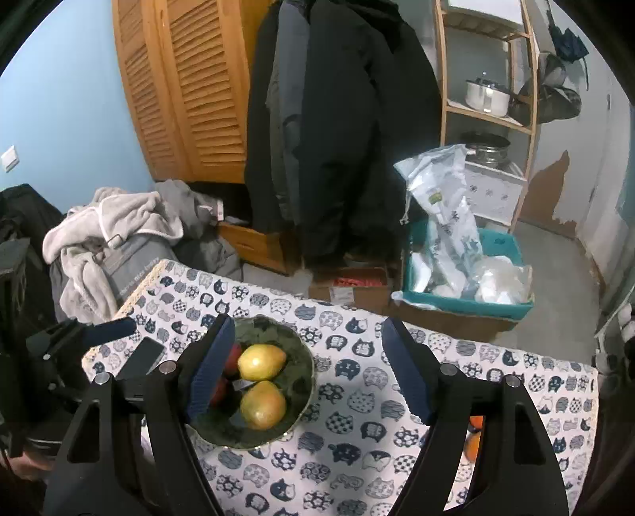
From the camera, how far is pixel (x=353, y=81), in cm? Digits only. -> 41.5
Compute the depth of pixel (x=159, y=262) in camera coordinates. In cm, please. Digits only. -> 61.3
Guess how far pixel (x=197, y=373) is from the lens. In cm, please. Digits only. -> 6.8
